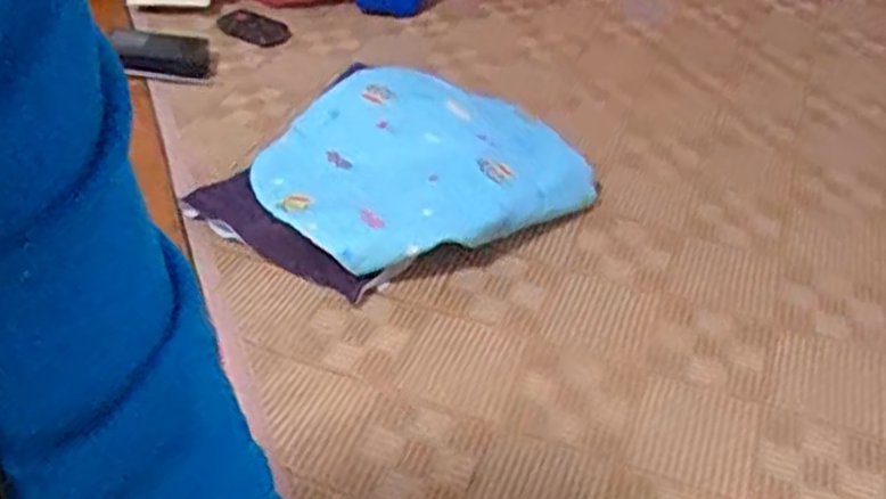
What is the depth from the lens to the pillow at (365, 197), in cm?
97.5
